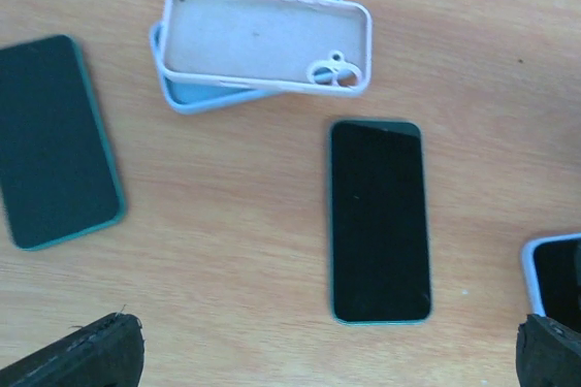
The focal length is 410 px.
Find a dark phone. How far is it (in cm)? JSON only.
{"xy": [379, 243], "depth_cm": 28.4}
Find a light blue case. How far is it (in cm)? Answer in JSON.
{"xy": [187, 98], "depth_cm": 29.1}
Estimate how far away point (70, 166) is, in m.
0.271
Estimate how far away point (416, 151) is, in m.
0.304
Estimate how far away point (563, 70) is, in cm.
34.8
